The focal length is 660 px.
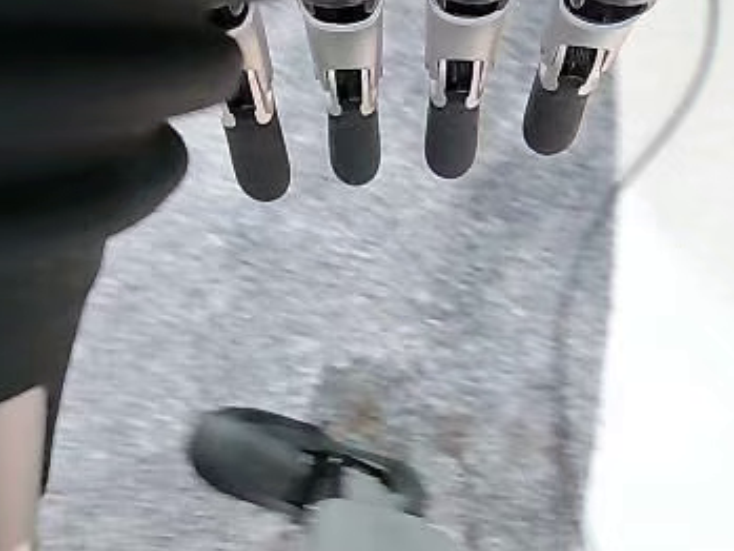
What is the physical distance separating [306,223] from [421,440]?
8.05 inches

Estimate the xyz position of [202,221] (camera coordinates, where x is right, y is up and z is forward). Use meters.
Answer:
(-0.134, 0.043, 0.556)

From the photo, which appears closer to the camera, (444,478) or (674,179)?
(444,478)

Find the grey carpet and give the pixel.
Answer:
(442, 327)

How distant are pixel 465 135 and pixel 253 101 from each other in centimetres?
6.8

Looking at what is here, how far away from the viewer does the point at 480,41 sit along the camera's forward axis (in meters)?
0.168

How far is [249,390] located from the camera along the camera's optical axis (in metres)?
0.529

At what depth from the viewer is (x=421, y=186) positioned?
22.89 inches

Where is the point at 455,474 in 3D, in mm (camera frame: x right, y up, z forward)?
(73, -163, 531)

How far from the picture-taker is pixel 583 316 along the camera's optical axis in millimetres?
575

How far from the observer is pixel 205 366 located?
1.739ft

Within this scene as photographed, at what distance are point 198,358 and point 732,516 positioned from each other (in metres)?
0.480

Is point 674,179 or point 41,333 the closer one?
point 41,333

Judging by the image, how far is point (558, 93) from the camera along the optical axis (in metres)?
0.170

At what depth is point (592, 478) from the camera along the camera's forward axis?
0.553 m

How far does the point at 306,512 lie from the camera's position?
51.0 centimetres

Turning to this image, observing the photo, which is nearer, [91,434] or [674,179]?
[91,434]

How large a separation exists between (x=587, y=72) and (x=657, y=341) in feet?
1.605
